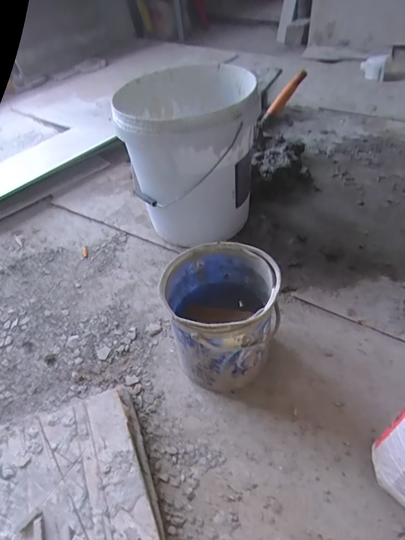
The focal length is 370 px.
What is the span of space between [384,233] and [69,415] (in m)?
0.737

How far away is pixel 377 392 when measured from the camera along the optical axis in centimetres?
60.0

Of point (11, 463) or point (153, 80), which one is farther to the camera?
point (153, 80)

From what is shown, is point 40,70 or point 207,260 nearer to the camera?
point 207,260

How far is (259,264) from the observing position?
1.920 feet

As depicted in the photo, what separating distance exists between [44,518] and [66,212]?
74.2 centimetres

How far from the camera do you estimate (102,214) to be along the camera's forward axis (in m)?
0.975

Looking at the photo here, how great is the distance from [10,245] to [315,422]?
2.689 ft

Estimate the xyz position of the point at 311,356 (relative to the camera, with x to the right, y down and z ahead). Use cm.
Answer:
(19.4, 15.4, 65.0)

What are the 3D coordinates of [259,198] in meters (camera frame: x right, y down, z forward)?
(0.144, -0.179, 0.919)

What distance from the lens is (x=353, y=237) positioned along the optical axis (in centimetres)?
83.1

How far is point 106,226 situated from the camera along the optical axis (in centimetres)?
95.5

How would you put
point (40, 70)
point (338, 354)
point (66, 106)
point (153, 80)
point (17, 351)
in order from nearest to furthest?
point (338, 354)
point (17, 351)
point (153, 80)
point (66, 106)
point (40, 70)

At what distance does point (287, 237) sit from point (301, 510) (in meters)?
0.546

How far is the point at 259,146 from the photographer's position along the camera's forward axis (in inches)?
41.05

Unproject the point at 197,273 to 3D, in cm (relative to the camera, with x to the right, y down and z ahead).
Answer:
(-0.8, 0.5, 63.1)

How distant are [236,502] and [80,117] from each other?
4.371 ft

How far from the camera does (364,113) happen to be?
1159mm

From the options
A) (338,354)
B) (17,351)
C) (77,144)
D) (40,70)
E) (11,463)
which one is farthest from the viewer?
(40,70)

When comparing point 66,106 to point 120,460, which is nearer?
point 120,460

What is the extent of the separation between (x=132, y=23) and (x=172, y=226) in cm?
182.1

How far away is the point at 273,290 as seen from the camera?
51.8 centimetres

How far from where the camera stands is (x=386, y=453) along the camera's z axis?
0.483 metres
